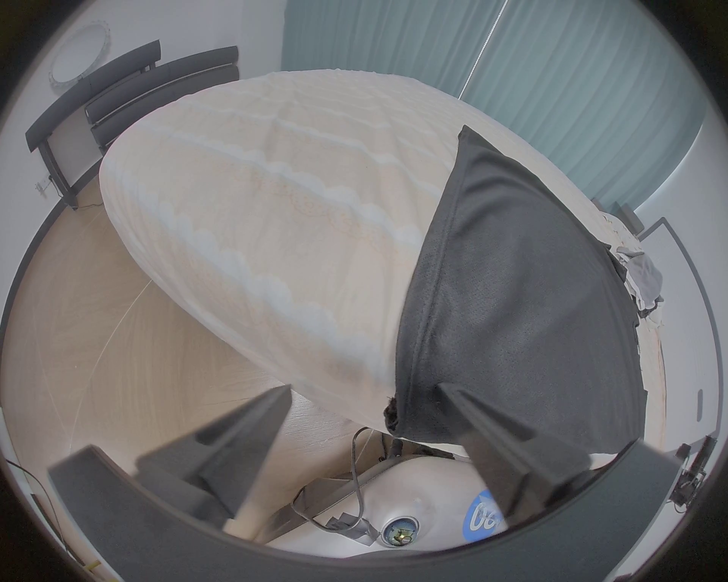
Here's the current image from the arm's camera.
**Question:** What is the depth value of the spot at pixel (526,295)? A rough figure will do.
**Answer:** 12 cm

**Question:** Please tell me the depth of the spot at pixel (214,252) as seen from the camera. A rough figure will do.
**Answer:** 10 cm

**Question:** How far from the camera would you say the spot at pixel (236,312) is? A rough figure will do.
**Answer:** 11 cm

